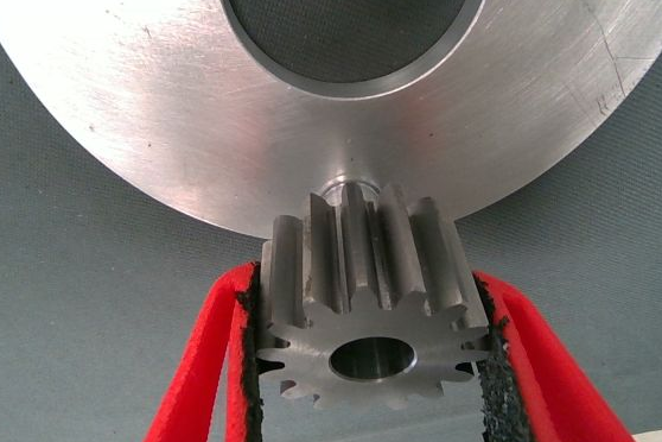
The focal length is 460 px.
**Give the depth of the planetary gear at (371, 328) relative to the camera. Give it in centimeters. Roughly is fine.**
8 centimeters.

**Exceeds 2 centimeters in width: the planetary gear at (371, 328)? (Y/N)**
Y.

**What is the distance between the planetary gear at (371, 328) and the white disc at (113, 109), measured point to point? Give it in centimeters. Roughly is fine.**
7 centimeters.

